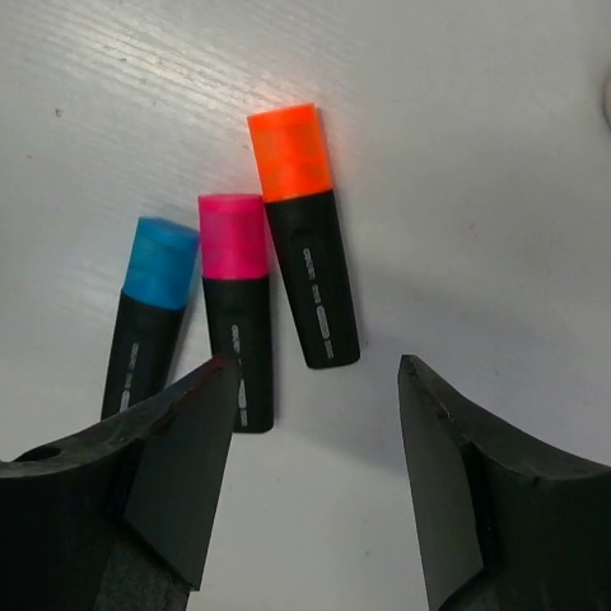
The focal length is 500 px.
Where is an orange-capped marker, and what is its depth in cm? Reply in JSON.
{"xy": [287, 134], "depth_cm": 18.1}
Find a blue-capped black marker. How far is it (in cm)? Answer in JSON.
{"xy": [155, 289], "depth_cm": 20.1}
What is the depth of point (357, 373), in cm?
22.3
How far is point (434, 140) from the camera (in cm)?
19.4
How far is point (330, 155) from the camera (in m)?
0.198
